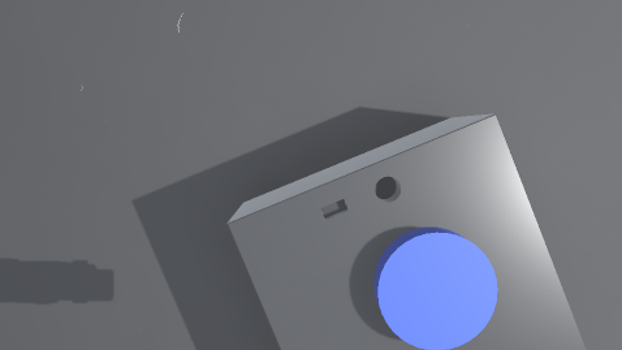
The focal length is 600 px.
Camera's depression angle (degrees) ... 86°
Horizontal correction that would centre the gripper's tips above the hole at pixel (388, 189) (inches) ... 2.3 in
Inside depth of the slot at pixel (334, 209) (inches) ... 0.2 in
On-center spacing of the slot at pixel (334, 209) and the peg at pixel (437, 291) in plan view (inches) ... 2.0 in
